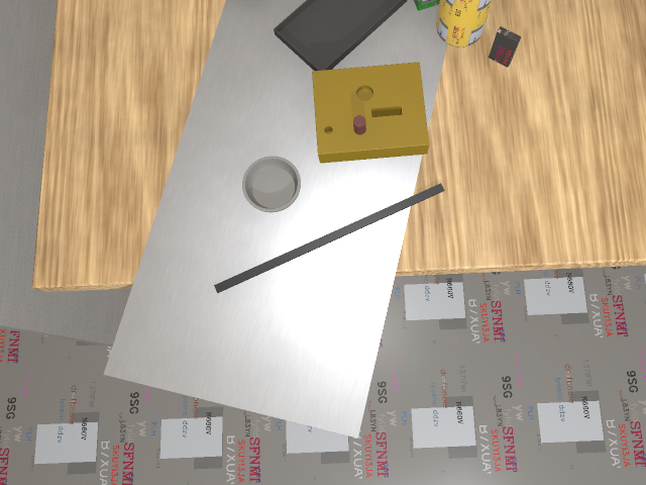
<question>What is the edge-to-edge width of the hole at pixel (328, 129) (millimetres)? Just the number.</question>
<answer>9</answer>
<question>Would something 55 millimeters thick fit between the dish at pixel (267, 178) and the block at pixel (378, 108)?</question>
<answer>no</answer>
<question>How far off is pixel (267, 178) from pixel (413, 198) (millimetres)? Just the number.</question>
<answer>154</answer>
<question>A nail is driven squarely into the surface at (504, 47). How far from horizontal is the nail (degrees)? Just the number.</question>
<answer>0</answer>
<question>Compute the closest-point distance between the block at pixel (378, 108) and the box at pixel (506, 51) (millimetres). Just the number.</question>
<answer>80</answer>
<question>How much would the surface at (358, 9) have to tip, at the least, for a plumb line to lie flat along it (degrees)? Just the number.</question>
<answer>90</answer>
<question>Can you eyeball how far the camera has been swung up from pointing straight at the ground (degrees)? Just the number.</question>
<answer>15</answer>
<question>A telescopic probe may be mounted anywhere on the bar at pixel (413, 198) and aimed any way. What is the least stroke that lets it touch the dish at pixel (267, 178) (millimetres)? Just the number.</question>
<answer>41</answer>
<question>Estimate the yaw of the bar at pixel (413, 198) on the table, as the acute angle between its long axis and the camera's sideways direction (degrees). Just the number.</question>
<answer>24</answer>
